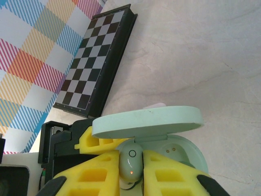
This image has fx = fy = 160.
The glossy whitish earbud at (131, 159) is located 1.4 cm from the end effector's fingertips.
